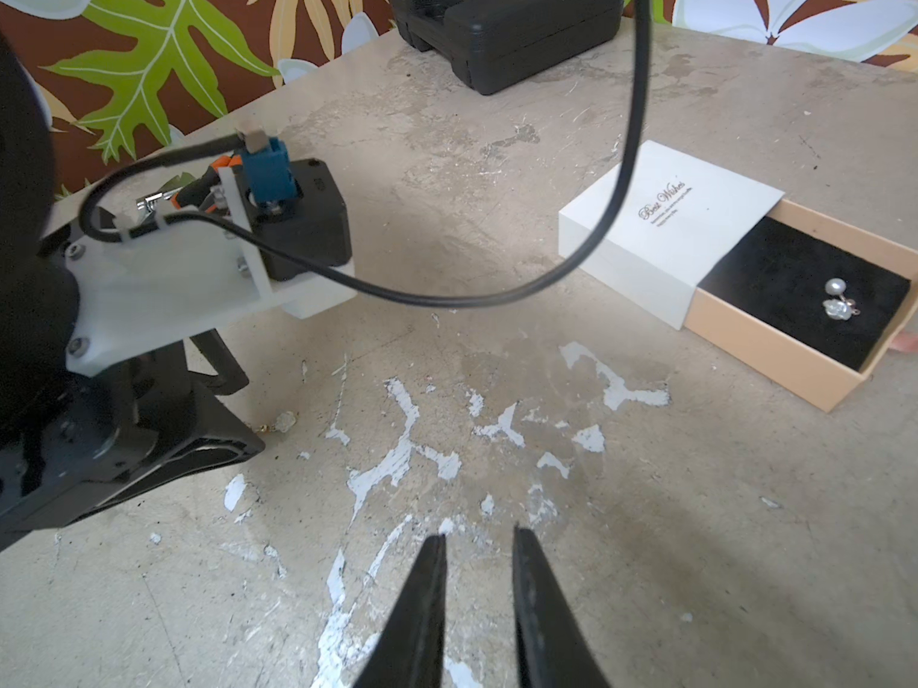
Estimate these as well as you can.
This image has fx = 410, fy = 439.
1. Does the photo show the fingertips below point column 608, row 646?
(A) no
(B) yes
A
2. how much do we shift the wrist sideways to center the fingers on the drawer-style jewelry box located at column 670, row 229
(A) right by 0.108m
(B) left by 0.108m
A
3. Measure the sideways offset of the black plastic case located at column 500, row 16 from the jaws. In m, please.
Right by 0.020m
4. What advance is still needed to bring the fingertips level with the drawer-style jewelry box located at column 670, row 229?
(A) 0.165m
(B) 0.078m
A
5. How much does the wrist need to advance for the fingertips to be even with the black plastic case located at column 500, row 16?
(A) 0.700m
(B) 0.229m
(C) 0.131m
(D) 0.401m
D
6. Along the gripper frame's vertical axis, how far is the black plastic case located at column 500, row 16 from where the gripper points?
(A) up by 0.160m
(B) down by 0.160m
A
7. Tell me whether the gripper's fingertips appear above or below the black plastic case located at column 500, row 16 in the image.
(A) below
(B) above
A
